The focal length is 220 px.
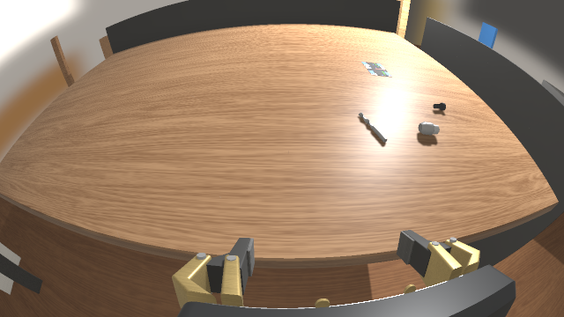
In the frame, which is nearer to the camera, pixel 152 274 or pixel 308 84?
pixel 308 84

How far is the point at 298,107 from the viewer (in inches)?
13.46

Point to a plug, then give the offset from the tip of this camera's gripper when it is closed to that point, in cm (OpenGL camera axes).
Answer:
(428,129), offset (19.4, 10.1, -15.6)

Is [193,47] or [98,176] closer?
[98,176]

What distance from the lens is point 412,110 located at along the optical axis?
340 mm

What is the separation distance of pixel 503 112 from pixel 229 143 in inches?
33.25

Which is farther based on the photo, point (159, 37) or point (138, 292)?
point (159, 37)

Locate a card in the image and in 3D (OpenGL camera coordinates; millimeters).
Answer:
(376, 69), at (234, 221, -470)

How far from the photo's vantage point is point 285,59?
0.508m

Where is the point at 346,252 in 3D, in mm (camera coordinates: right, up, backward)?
(58, -85, -177)

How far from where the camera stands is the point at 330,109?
1.106 ft

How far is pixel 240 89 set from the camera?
15.58 inches

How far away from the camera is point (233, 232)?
0.195m

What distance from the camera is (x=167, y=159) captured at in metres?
0.266

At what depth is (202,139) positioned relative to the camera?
11.54 inches

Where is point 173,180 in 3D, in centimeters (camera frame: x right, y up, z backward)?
(-13.3, -2.6, -24.2)

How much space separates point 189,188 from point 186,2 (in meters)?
1.016

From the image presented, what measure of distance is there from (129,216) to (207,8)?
100.4 centimetres

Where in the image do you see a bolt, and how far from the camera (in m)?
(440, 106), 0.338 m

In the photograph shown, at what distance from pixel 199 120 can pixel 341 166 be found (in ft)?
0.750
